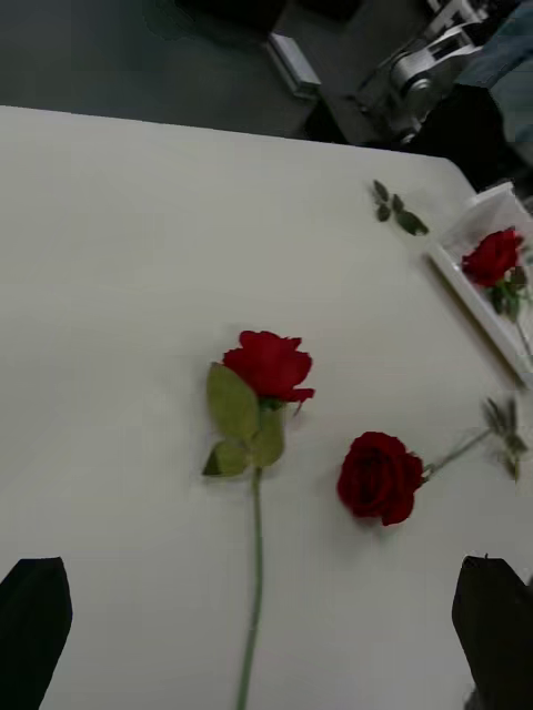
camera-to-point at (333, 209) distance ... 68.9cm
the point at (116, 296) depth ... 40.6cm
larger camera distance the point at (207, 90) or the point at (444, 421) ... the point at (207, 90)
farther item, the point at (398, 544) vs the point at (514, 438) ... the point at (514, 438)
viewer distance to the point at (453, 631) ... 44.8cm
